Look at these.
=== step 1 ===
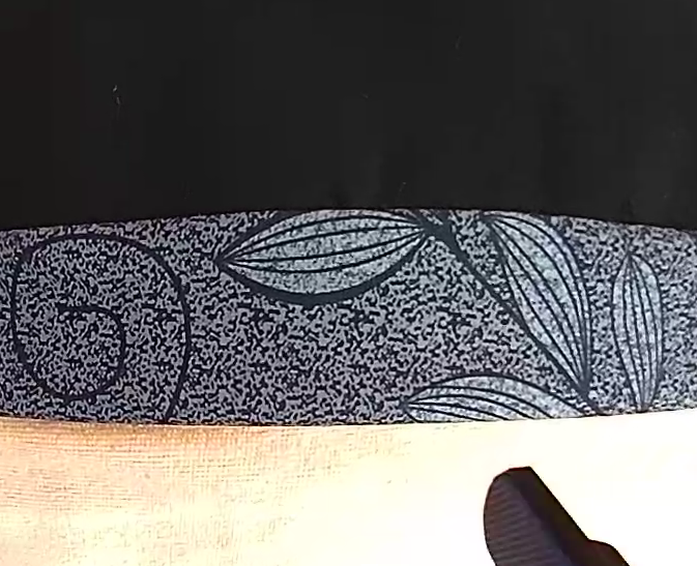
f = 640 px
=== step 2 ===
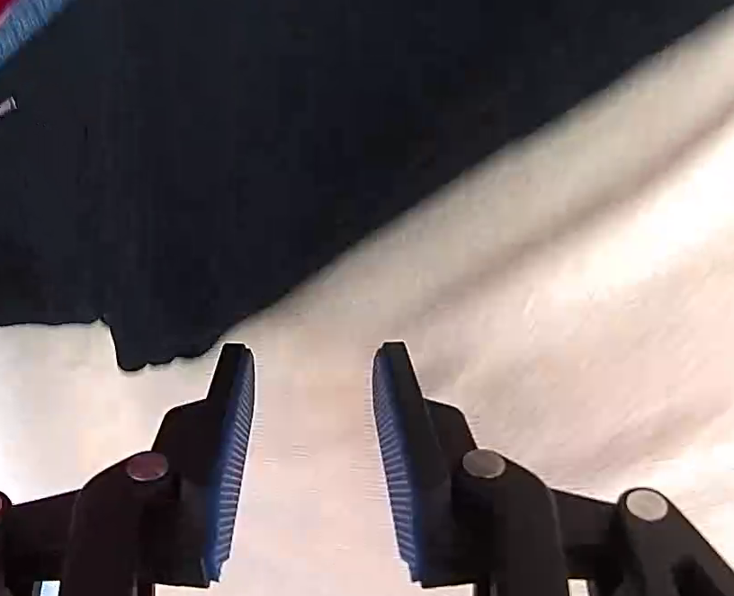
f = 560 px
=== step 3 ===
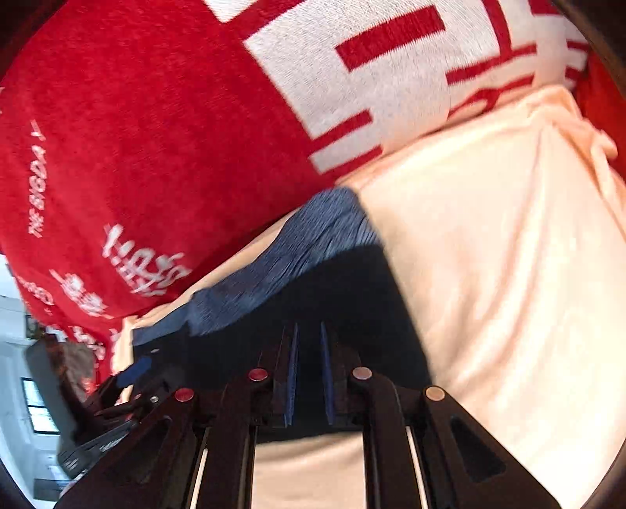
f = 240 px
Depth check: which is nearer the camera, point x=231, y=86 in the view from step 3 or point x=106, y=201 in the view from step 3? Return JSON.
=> {"result": "point x=231, y=86 in the view from step 3"}
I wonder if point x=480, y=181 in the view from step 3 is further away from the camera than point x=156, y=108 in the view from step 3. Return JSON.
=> {"result": true}
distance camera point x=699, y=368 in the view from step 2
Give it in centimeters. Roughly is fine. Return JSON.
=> {"result_cm": 11}
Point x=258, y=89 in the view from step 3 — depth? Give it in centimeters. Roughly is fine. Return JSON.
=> {"result_cm": 13}
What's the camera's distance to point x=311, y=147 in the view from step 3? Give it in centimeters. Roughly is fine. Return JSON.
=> {"result_cm": 18}
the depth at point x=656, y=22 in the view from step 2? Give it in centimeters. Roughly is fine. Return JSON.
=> {"result_cm": 10}
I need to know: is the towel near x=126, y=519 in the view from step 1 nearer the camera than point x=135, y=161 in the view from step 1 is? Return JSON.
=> {"result": false}
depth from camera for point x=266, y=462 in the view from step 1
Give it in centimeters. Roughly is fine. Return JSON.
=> {"result_cm": 20}
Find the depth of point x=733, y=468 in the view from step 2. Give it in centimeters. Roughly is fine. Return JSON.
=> {"result_cm": 11}
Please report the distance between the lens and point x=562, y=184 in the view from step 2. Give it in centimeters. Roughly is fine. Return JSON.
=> {"result_cm": 12}
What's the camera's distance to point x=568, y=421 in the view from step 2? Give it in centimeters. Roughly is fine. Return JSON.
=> {"result_cm": 13}
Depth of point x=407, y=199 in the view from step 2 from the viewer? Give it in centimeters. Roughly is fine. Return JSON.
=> {"result_cm": 15}
